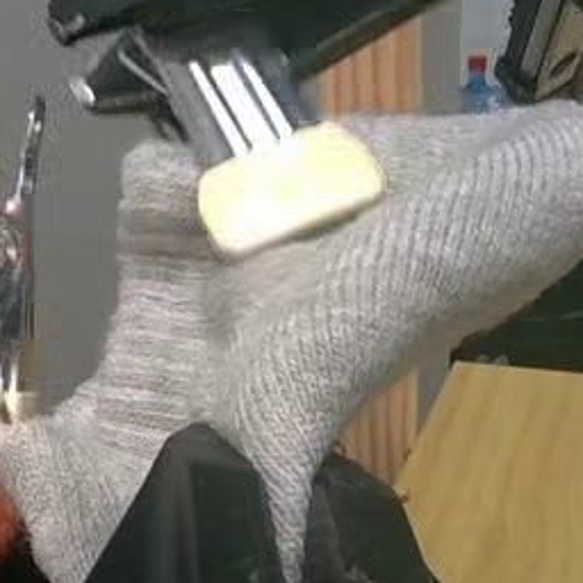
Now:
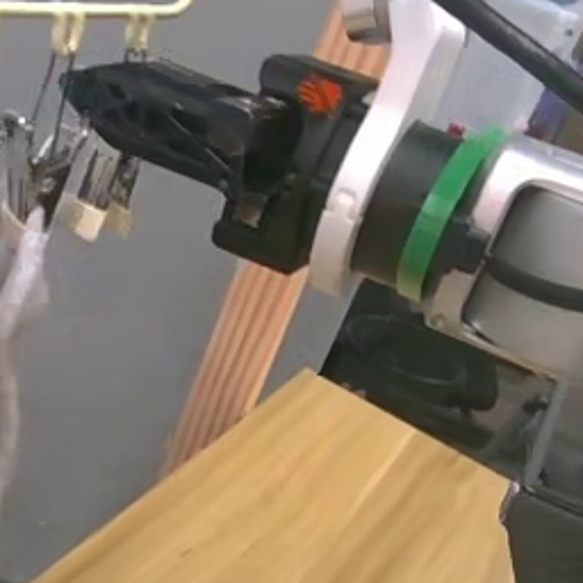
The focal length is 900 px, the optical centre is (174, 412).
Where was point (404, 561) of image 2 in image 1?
out of view
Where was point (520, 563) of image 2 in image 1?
on the gripper
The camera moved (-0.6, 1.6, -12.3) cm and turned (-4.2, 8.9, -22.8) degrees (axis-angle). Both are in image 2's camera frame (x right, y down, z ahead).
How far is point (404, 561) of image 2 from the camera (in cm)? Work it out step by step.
Same point in image 1: out of view, so can't triangulate
Depth by eye ≈ 50.2 cm
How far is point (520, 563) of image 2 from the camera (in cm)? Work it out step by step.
Same point in image 1: it moves with the camera, so can't triangulate
Depth by eye ≈ 10.4 cm
